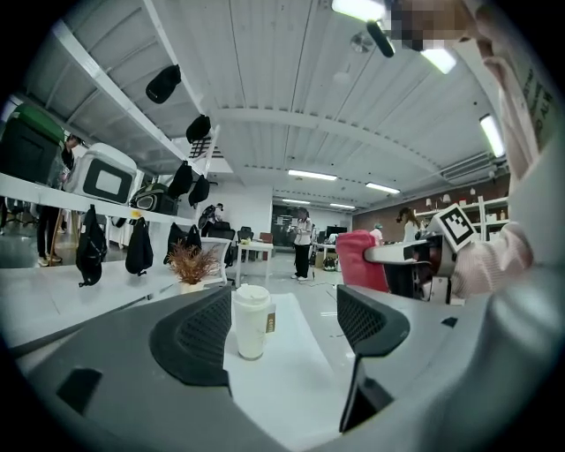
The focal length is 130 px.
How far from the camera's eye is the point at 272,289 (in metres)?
2.303

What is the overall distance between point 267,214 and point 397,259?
15.320 feet

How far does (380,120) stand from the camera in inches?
61.33

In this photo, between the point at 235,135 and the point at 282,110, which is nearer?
the point at 282,110

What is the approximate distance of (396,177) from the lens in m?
3.146

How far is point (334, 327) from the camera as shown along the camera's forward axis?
1273mm

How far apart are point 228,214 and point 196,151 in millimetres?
2484

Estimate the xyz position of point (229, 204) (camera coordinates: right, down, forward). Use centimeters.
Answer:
(-204.1, -68.0, 458.8)

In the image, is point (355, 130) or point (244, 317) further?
point (355, 130)

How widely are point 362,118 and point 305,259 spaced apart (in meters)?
2.935

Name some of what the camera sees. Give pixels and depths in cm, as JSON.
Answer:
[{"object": "cup", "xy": [251, 319], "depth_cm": 25.6}]

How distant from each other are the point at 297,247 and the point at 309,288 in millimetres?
918

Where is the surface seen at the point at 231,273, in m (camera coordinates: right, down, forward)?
(-1.220, 1.142, 2.802)

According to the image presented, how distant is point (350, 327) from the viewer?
0.221 feet

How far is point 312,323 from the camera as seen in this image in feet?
4.451

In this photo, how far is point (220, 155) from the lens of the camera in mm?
3689

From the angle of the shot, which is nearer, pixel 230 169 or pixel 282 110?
pixel 282 110

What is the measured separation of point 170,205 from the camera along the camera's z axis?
883mm
